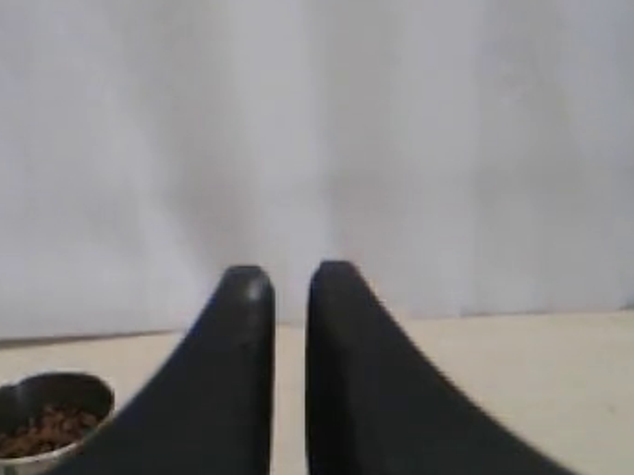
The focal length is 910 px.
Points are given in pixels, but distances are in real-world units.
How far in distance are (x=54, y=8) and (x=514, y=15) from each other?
348mm

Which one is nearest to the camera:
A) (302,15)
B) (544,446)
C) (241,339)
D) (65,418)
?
(241,339)

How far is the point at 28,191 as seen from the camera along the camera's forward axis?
2.340ft

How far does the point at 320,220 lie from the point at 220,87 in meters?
0.136

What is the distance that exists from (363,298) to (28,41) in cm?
62.6

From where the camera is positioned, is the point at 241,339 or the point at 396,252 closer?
the point at 241,339

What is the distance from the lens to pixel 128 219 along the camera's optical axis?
72.7 cm

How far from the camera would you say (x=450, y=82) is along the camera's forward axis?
703 mm

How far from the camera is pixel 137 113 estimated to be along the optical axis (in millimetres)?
695

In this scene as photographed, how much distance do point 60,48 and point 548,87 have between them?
377mm

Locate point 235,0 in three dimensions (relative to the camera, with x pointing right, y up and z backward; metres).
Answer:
(-0.061, 0.177, -0.667)

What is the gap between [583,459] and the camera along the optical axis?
23.02 inches

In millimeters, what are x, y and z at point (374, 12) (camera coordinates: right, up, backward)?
(44, 170, -678)

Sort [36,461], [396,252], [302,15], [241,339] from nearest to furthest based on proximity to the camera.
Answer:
[241,339] → [36,461] → [302,15] → [396,252]

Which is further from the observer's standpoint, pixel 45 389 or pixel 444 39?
pixel 444 39

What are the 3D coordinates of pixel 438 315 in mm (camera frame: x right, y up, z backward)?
(100, -63, -778)

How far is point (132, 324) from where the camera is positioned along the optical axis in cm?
76.2

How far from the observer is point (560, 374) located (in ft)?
2.236

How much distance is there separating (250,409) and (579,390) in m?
0.612

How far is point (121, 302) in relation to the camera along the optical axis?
0.754 metres

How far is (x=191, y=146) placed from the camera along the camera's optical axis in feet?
2.324

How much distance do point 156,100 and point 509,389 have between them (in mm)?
332
